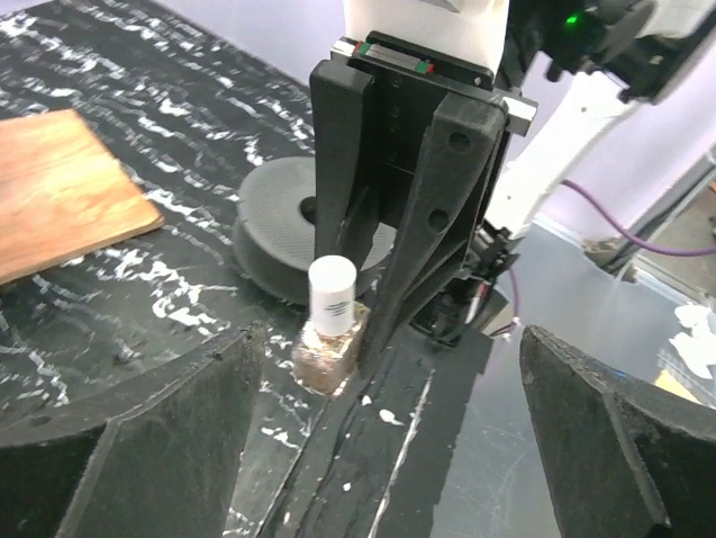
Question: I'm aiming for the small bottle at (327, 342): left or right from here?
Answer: That's left.

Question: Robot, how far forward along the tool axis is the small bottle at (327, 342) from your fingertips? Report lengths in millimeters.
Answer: Around 18 mm forward.

